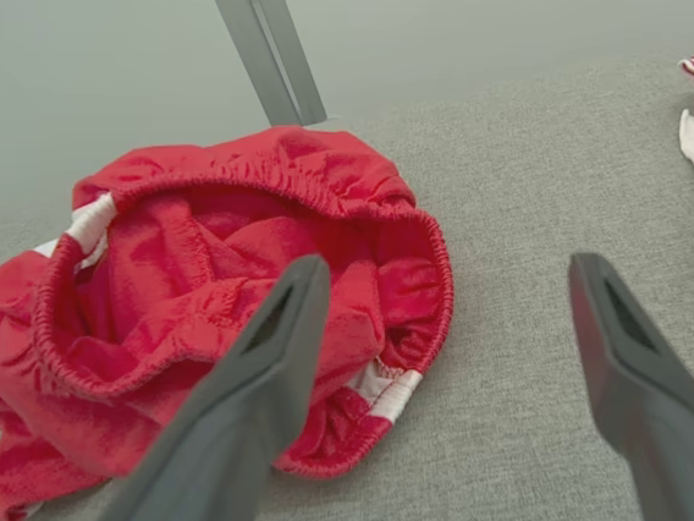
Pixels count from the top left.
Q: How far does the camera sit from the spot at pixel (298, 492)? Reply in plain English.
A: Measured from the camera, the spot at pixel (298, 492) is 224 mm away.
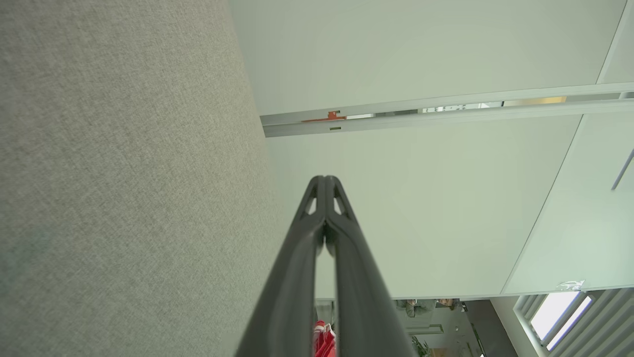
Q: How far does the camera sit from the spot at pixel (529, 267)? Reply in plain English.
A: Measured from the camera, the spot at pixel (529, 267) is 1027 mm away.
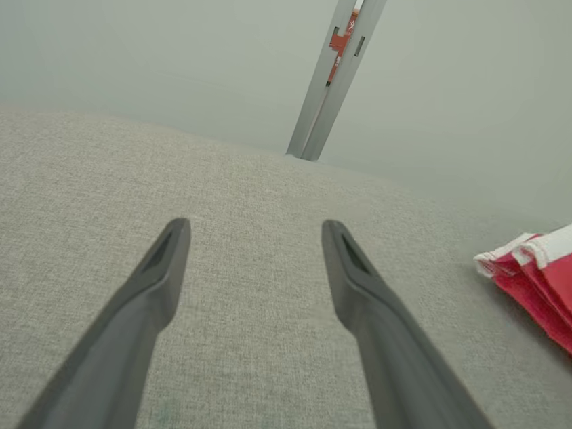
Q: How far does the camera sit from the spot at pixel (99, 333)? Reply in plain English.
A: Measured from the camera, the spot at pixel (99, 333) is 62 mm away.
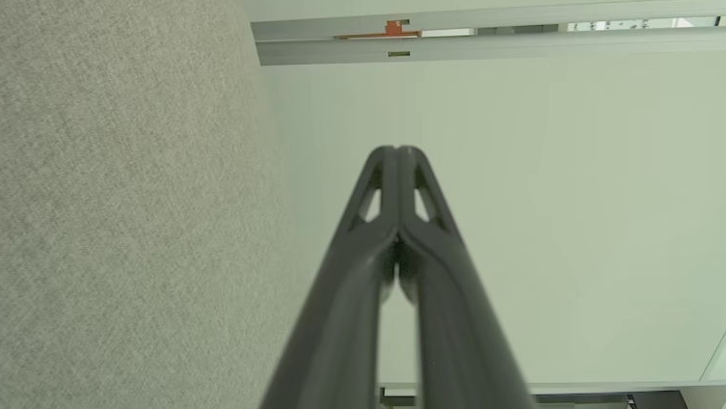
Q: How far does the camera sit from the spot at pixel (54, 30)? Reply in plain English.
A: Measured from the camera, the spot at pixel (54, 30) is 184 mm away.
